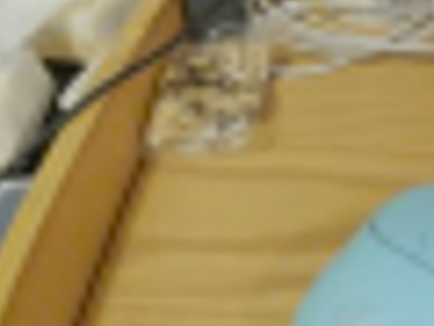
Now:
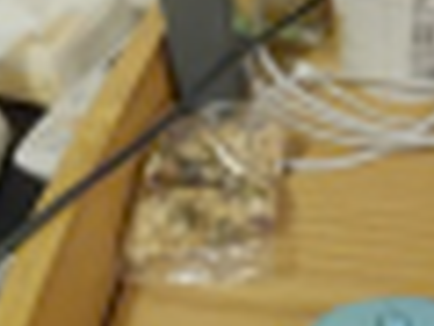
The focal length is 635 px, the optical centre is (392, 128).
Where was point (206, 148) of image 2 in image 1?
[209, 58]
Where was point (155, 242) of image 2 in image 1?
[169, 129]
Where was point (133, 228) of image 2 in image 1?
[152, 120]
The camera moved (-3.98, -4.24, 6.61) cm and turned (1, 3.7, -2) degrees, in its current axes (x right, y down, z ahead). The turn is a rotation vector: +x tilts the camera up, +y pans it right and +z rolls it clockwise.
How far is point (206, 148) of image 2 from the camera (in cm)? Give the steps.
In image 1: (209, 58)
Lens distortion: too large to triangulate
Depth: about 25.6 cm
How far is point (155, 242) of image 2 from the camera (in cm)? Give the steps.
In image 1: (169, 129)
Lens distortion: too large to triangulate
Depth: about 23.2 cm
